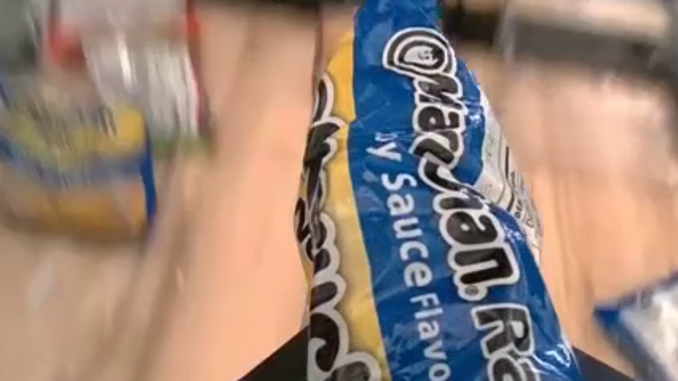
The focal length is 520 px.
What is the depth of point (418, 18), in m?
0.113
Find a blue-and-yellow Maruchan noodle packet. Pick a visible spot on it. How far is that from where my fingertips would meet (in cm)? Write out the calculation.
Where the fingertips would meet: at (423, 333), depth ≈ 10.9 cm
Blue-and-yellow Maruchan noodle packet: at (75, 185), depth ≈ 38.3 cm
Ahead = object depth - fingertip depth = 38.3 - 10.9 = 27.4 cm
Right of the fingertips ≈ -23.2 cm
Down from the fingertips ≈ -6.4 cm
Distance = √(ahead² + right² + down²) = √(27.4² + (-23.2)² + (-6.4)²) = 36.5 cm
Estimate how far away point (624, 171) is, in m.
0.567
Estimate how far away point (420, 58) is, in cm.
10.7
